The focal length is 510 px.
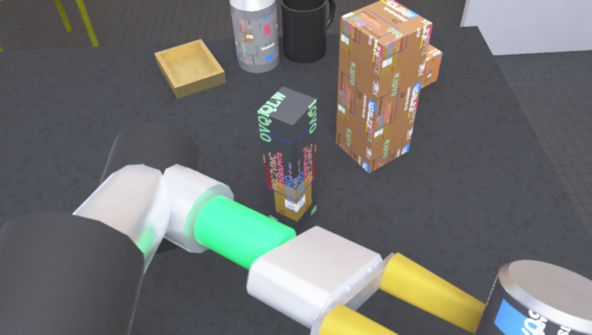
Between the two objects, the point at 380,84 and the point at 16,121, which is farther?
the point at 16,121

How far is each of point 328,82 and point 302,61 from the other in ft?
0.207

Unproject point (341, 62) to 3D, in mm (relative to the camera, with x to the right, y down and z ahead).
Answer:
(53, -122, 588)

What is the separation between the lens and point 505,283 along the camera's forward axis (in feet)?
0.895

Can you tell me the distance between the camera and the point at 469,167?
653 mm

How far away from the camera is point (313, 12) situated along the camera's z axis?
0.753 m

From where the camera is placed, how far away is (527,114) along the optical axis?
2093 mm

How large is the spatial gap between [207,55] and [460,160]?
417 millimetres

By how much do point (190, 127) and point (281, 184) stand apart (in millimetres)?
237

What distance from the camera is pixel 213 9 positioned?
107.76 inches

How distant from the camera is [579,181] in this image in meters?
1.841

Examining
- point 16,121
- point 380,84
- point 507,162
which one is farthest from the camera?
point 16,121

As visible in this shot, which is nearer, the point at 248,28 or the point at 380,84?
the point at 380,84

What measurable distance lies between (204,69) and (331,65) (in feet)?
0.664

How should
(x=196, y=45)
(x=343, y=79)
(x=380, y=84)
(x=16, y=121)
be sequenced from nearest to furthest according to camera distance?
(x=380, y=84) → (x=343, y=79) → (x=16, y=121) → (x=196, y=45)

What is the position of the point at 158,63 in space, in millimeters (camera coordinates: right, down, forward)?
(-221, -167, 815)

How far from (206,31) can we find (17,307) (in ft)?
8.242

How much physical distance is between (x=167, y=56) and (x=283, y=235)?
1.798 ft

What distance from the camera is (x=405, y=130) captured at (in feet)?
2.089

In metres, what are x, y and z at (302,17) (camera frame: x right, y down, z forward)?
(0.010, -0.223, 0.754)

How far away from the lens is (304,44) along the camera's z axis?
789mm

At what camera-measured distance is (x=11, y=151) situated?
0.698 m

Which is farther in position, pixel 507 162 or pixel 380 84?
pixel 507 162
